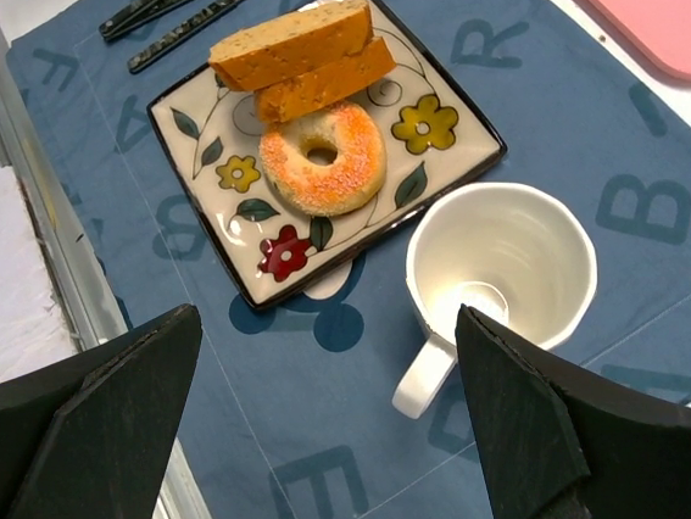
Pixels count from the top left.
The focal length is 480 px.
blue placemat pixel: x=530, y=123
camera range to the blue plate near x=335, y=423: Not found.
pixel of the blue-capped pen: No blue-capped pen visible.
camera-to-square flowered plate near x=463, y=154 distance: 34 cm.
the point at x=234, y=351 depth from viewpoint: 33 cm.
